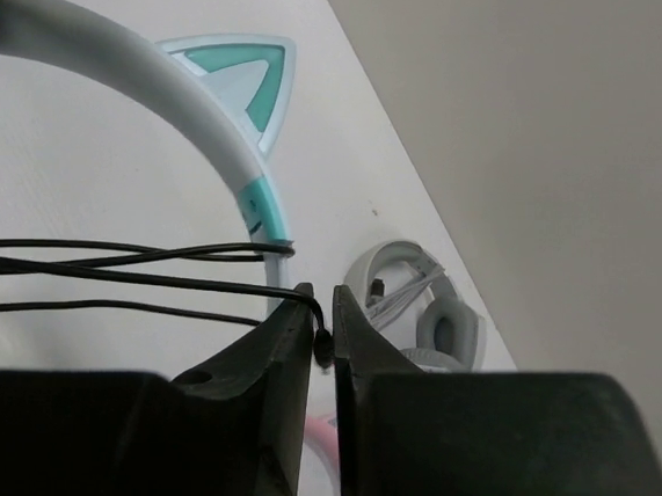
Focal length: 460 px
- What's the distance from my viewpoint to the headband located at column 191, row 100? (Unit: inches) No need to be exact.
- About 6 in
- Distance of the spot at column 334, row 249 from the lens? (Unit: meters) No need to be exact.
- About 0.58 m
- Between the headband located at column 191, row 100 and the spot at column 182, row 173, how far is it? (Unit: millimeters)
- About 342 mm
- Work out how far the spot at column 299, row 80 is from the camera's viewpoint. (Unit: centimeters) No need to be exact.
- About 62 cm
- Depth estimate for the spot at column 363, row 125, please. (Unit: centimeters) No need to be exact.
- About 68 cm
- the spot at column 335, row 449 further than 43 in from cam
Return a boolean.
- False
